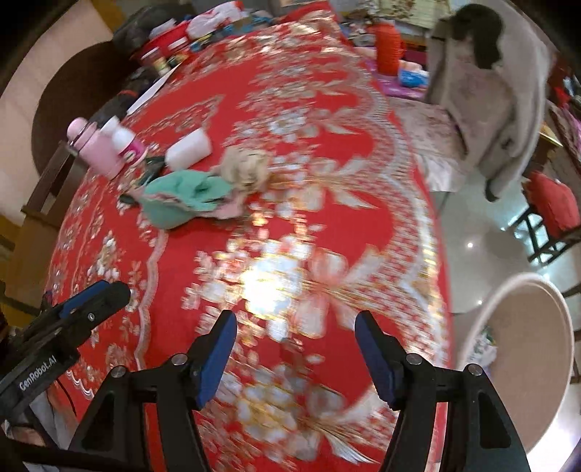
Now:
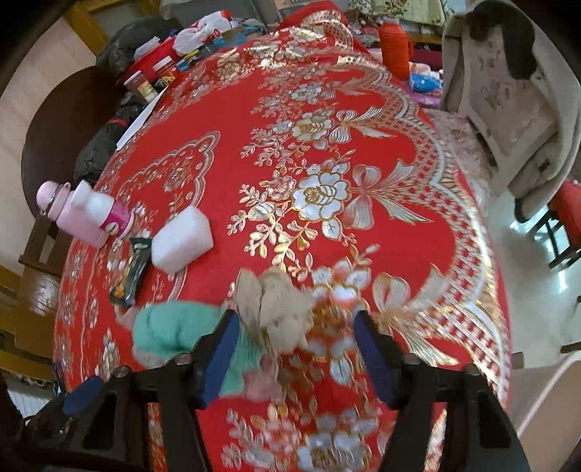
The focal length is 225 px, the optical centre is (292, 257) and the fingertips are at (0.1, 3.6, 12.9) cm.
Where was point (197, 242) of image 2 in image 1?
[201, 147]
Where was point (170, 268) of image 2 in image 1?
[178, 164]
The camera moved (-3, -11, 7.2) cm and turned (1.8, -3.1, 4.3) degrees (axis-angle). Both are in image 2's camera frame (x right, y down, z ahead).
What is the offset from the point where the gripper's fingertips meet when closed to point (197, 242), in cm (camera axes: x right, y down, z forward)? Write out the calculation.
Same point in image 1: (201, 147)
Lens distortion: too large to triangulate
Depth by eye ≈ 18.1 cm
Right of the camera ≈ -8.1 cm
Down from the camera ≈ -1.3 cm
Offset = (right, down, depth) − fingertips = (-8.1, -1.3, 18.1) − (0.1, 3.6, 12.9) = (-8.2, -4.9, 5.2) cm
Between the fingers? no
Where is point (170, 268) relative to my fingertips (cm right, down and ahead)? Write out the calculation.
Same point in image 1: (178, 164)
Lens distortion: too large to triangulate
Depth by eye ≈ 18.9 cm
Right of the camera ≈ -11.5 cm
Down from the camera ≈ 1.0 cm
Offset = (right, down, depth) − fingertips = (-11.5, 1.0, 18.9) − (0.1, 3.6, 12.9) = (-11.6, -2.6, 6.0) cm
Between the fingers? no
